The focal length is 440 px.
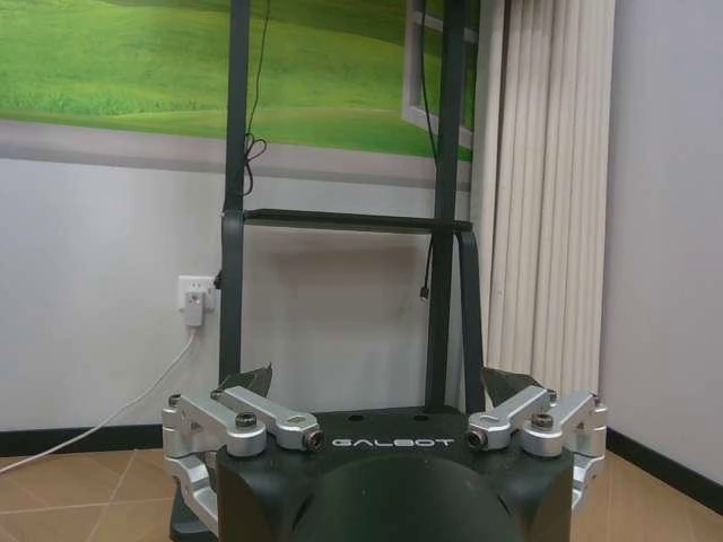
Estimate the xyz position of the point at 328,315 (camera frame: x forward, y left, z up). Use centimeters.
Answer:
(119.1, 7.3, -11.4)

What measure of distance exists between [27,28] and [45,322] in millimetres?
664

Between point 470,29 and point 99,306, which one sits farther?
point 470,29

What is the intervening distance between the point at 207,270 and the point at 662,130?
1.178 m

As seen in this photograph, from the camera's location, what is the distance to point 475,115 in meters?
1.196

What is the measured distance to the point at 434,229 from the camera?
979mm

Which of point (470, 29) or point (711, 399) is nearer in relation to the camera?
point (711, 399)

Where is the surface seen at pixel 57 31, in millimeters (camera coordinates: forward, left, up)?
(995, 675, 550)

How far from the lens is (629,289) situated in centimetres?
116.2

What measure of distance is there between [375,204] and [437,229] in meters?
0.269

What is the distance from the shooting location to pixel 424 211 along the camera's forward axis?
4.015 feet

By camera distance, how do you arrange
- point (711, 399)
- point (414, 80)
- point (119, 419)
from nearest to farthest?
point (711, 399) < point (119, 419) < point (414, 80)

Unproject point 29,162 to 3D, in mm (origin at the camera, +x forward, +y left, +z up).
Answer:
(1000, 741, 254)

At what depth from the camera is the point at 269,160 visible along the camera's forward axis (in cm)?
112.5

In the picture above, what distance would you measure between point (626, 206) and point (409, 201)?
578 mm

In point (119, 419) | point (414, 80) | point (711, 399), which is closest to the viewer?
point (711, 399)

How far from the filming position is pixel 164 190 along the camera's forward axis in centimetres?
107.1

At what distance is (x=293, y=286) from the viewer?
45.76 inches

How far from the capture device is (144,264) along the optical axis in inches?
42.17

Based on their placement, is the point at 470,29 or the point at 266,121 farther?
the point at 470,29

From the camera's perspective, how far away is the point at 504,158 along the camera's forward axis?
1.127 meters

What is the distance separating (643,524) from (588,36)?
3.821 ft

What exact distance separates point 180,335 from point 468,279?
71.4 centimetres
